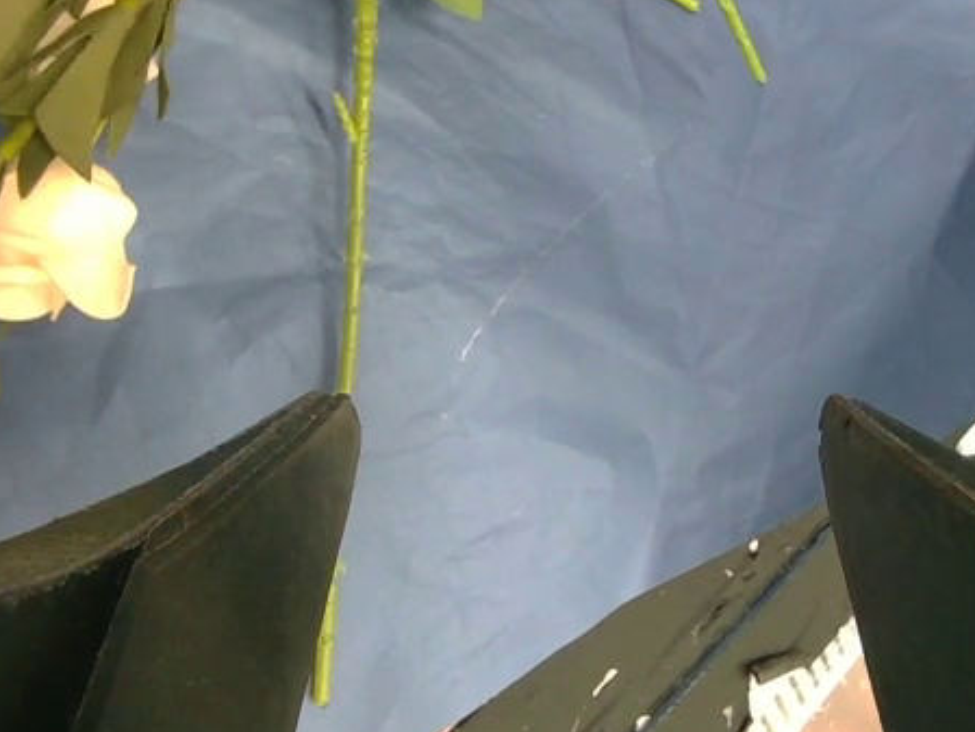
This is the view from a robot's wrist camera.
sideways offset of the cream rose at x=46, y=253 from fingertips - 12.9 centimeters left
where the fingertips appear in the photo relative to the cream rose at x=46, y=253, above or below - below
